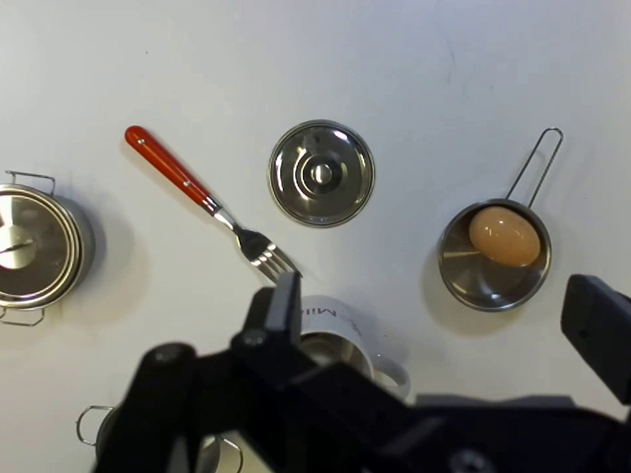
From the red-handled fork located at x=165, y=165, how far is the brown egg located at x=505, y=237 (centimeters)? Tell me briefly.
About 29.1 centimetres apart.

Distance, the small pan located at x=490, y=290 to the lidded pot located at x=14, y=246 (centimeters)? Tell me briefly.
My estimate is 39.6 centimetres.

Of the spot at x=40, y=259 and the spot at x=441, y=424, which sits deeper in the scene? Tell me briefly.
My answer is the spot at x=40, y=259.

Can you tell how far the red-handled fork located at x=165, y=165 is from the camera (centimeters)? Tell me briefly.
Somewhere near 41.4 centimetres.

If I'm looking through this camera, how far away is the small pan located at x=490, y=290 (centimeters)? Tell me briefly.
Looks like 41.6 centimetres.

the depth at the mug located at x=327, y=317 (centimeters)? Tell me briefly.
It's roughly 37.0 centimetres from the lens.

Based on this photo, what's the distance between the spot at x=271, y=240 and the mug located at x=327, y=317 (centimeters)? Tell me briefly.
It comes to 9.6 centimetres.

Guess how far the lidded pot located at x=14, y=246 is from the lens. Report lengths in centimeters. Tell me briefly.
Around 39.7 centimetres.

